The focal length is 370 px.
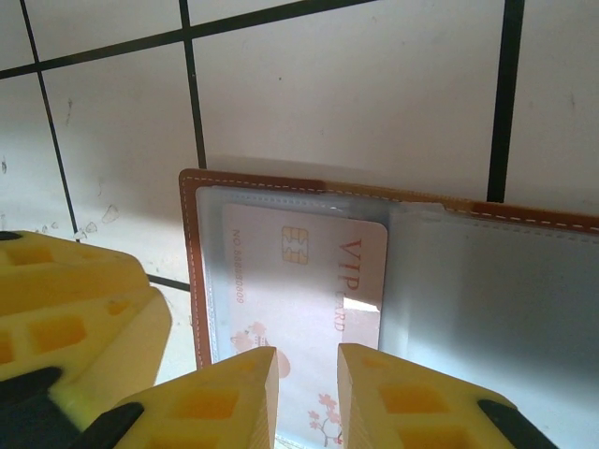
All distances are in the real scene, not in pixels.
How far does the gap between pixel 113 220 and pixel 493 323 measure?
16.6 centimetres

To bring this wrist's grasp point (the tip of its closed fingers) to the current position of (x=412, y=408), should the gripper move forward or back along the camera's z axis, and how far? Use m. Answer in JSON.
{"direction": "back", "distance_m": 0.024}

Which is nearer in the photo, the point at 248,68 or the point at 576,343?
the point at 576,343

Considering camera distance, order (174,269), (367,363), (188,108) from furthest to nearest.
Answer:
(174,269), (188,108), (367,363)

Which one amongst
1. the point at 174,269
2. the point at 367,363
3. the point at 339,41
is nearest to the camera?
the point at 367,363

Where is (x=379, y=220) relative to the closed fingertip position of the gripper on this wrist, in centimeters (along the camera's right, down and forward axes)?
(2.0, -3.7, 0.8)

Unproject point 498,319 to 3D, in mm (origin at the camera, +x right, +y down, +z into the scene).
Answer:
(51, 23, 94)

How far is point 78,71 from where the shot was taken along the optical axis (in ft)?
0.532

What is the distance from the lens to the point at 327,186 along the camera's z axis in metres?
0.116

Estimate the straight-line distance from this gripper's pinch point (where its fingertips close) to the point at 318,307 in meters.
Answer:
0.024

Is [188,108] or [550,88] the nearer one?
[550,88]

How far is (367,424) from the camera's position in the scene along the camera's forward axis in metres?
0.057

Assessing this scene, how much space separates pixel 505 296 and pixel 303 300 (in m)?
0.057

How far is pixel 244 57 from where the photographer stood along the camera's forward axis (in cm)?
11.9

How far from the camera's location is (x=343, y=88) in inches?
4.15

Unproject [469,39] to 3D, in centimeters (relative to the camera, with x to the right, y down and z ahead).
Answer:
(4.0, -4.5, 8.7)

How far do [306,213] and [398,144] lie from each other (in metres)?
0.032

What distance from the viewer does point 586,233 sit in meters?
0.083

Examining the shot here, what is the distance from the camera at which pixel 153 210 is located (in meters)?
0.162

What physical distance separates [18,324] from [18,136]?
0.562 feet

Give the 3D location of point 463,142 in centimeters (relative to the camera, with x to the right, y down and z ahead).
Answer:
(4.2, -2.2, 9.4)

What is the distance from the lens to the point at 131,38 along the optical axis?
0.141m

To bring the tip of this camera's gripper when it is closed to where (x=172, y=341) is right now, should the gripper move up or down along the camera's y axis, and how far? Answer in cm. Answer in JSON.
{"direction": "down", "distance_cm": 2.2}

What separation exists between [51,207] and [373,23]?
197 mm

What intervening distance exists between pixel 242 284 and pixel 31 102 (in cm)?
15.6

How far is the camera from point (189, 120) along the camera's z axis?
13.7 centimetres

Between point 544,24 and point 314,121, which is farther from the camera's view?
point 314,121
